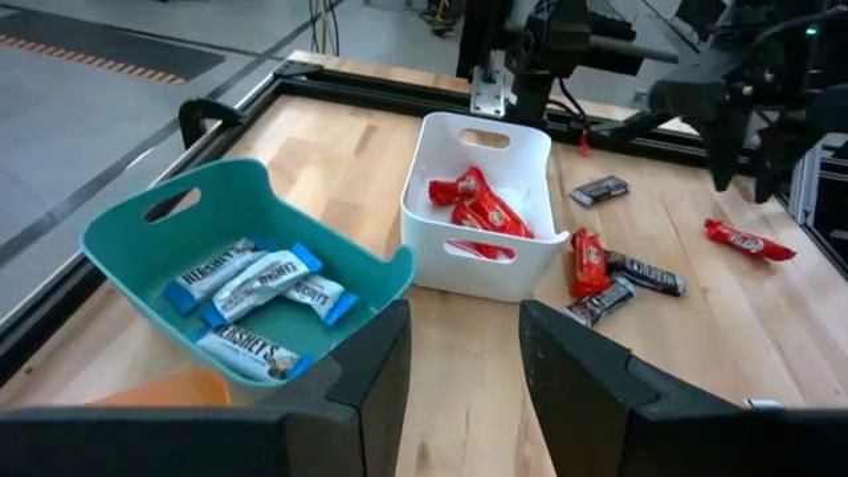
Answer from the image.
Operator: vertical offset, wrist-cam image, gripper line to the orange bin @ (195,386)
(in mm) Digits only. Positive means down.
Robot: +95
Operator: How far is the white bin @ (452,270) from the end effector fingertips? (in mm) Digits only.
Robot: 253
Operator: In the left-right direction, how far is the teal bin @ (142,251) from the fingers? (in mm) Digits only. Use signs: + is right.
Robot: -226
Operator: how far do I still have to push forward to be even with the teal bin @ (142,251)
(in mm) Digits only.
Robot: 202
